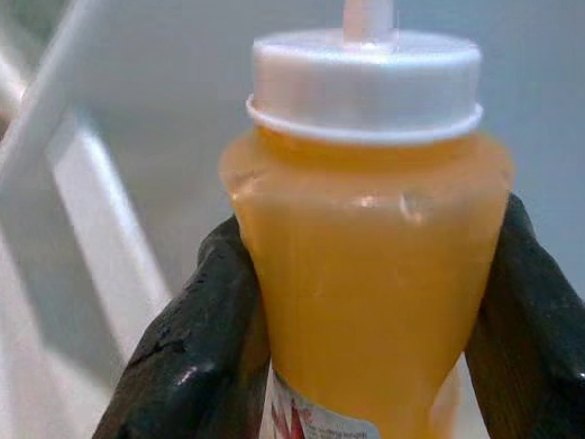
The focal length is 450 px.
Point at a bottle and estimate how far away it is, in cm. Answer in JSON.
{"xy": [368, 190], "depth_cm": 6.0}
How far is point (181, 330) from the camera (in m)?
0.060
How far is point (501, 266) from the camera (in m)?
0.067
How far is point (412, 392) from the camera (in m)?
0.074
